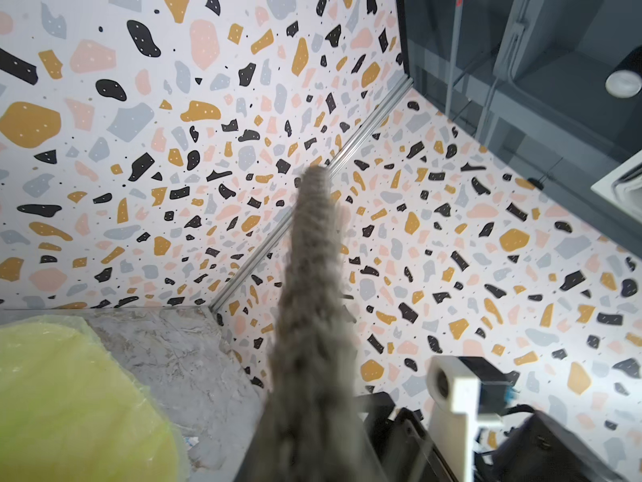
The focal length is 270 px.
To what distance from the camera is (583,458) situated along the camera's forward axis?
0.19 metres

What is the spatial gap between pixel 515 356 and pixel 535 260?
0.756 feet

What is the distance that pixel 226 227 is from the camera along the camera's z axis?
2.432 feet

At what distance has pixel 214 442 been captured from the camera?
56.6cm

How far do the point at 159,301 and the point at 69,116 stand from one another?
509 mm

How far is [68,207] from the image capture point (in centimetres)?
43.9

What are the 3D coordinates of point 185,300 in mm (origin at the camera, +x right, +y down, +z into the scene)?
(-435, 180, 835)

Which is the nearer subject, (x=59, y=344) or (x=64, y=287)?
(x=59, y=344)

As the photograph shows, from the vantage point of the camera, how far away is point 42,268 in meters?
0.47

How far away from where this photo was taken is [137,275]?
0.63 m

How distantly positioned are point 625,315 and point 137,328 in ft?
3.71

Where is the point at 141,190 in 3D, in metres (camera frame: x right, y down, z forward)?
(-0.348, -0.090, 0.509)

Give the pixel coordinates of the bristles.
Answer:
[313,333]

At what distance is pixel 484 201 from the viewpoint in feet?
2.52

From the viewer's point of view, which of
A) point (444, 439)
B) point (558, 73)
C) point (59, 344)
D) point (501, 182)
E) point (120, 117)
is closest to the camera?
point (444, 439)

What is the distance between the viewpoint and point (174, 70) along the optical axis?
424 mm

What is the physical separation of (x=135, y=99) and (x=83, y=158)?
0.12m

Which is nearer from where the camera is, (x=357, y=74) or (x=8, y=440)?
(x=8, y=440)
